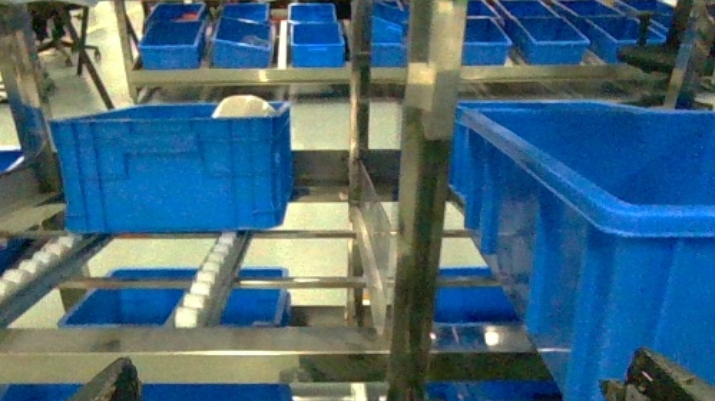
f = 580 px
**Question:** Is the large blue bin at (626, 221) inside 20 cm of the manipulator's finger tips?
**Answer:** no

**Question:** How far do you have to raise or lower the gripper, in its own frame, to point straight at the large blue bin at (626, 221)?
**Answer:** down 8.7 cm

